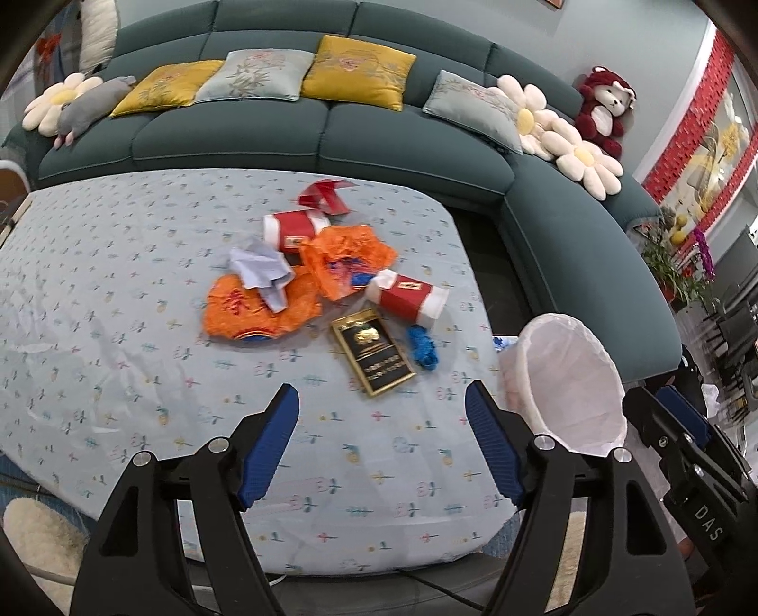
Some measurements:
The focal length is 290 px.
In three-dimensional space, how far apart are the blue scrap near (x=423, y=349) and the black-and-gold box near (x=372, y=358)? 54 mm
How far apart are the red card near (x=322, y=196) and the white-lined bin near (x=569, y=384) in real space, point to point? 524 mm
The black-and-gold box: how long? 93 mm
